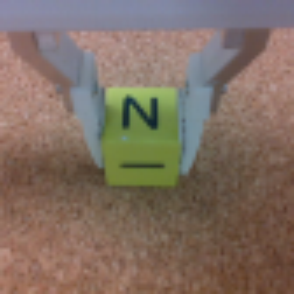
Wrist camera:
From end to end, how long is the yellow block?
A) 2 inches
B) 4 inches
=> A)
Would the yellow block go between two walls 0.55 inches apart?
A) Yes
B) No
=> B)
